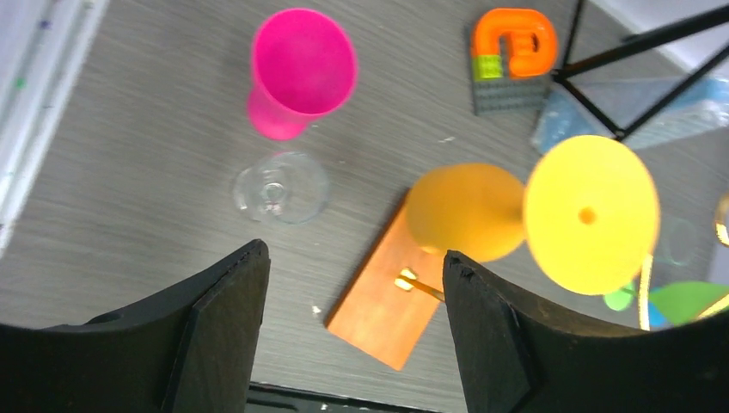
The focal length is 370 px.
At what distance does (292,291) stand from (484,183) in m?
0.291

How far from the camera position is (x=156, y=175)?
1.313 ft

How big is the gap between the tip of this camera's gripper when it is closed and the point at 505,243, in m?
0.135

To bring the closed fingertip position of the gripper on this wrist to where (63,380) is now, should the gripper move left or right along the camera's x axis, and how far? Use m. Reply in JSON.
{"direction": "left", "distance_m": 0.039}

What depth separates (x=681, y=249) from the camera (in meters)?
0.720

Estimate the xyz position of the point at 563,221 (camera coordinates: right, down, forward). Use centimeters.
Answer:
(9.4, 0.7, 17.4)

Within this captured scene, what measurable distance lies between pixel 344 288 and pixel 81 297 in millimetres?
284

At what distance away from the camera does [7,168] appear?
37.1 cm

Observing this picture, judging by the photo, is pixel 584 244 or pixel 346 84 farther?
pixel 346 84

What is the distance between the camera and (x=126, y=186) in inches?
15.38

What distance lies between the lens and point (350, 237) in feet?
1.575

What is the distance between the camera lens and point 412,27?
19.97 inches

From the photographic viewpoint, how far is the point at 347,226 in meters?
0.479

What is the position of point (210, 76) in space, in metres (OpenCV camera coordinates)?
(-0.174, -0.148, 0.417)

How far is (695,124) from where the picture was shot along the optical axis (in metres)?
0.436

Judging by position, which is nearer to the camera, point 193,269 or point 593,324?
point 593,324

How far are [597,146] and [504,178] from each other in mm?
76

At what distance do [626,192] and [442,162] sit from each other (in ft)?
1.159

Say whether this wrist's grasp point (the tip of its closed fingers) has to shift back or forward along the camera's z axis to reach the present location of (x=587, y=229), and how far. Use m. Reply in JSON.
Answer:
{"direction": "forward", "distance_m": 0.027}

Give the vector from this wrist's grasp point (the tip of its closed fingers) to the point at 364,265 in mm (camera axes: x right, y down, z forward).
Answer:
(4, 55, 322)

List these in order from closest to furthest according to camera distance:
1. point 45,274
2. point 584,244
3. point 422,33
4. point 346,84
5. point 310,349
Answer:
point 584,244 → point 346,84 → point 45,274 → point 310,349 → point 422,33

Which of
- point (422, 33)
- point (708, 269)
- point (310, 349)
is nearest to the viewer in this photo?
point (310, 349)

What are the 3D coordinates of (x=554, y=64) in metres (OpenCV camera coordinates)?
(0.303, -0.228, 0.585)

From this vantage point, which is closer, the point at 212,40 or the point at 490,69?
the point at 212,40

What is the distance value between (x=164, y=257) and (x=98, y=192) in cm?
9.4

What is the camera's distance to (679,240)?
71.8 cm

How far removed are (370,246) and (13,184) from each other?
0.388m
